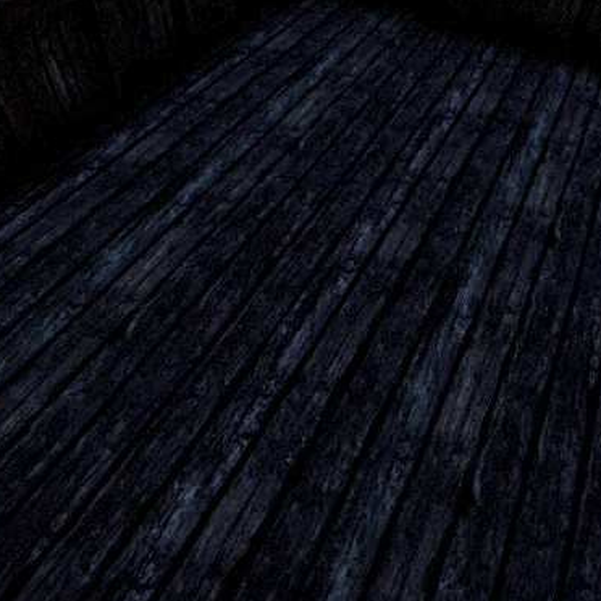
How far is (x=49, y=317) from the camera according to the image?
117 inches

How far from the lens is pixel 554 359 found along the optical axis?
9.26 ft

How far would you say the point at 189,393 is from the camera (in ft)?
8.77

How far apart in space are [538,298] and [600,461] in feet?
3.49

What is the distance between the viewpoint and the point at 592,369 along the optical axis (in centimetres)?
277

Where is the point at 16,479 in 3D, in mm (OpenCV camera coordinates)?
(-1265, 808, 2389)

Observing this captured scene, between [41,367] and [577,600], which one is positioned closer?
[577,600]

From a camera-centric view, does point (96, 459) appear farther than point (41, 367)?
No

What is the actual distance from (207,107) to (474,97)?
231 cm

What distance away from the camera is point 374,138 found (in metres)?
4.18

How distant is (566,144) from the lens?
13.7 feet

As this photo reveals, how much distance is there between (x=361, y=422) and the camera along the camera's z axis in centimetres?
257

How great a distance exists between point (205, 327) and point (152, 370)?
38 centimetres

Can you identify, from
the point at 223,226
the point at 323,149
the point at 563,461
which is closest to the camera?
the point at 563,461

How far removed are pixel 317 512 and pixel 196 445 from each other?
0.67m

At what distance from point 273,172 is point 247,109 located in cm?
85

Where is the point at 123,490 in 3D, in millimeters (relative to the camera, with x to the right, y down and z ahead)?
(-790, 860, 2354)

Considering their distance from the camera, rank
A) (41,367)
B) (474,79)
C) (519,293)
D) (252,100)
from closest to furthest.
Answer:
(41,367)
(519,293)
(252,100)
(474,79)

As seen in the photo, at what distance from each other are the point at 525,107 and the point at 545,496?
353 cm

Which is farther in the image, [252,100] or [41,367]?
[252,100]

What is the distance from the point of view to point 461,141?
416cm

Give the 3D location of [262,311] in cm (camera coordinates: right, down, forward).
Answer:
(-21, 7, 302)

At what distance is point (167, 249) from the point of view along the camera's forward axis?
3331mm
